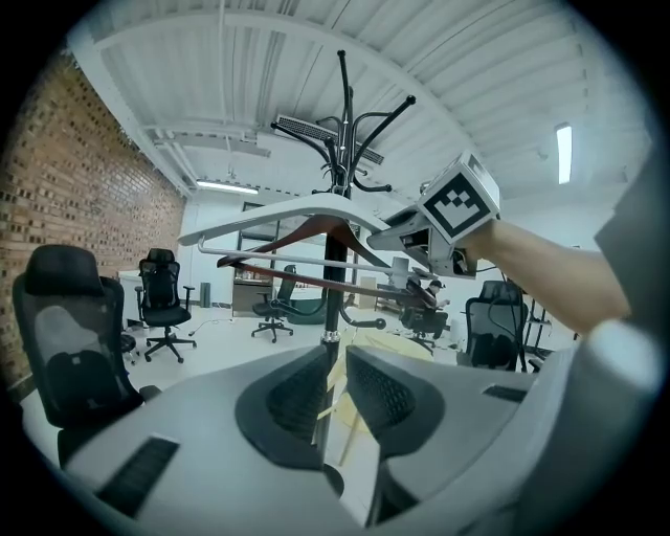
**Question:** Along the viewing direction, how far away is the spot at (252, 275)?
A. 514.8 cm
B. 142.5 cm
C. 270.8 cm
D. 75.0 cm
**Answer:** A.

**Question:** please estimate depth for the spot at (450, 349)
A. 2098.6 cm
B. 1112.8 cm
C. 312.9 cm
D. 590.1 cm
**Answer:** C.

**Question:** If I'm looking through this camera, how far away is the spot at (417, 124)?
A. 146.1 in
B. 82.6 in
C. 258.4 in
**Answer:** B.

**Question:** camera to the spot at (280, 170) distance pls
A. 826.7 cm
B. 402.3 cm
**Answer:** B.

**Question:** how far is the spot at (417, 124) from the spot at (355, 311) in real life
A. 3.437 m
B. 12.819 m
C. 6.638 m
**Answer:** C.

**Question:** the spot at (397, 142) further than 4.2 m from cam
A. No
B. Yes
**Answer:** A.

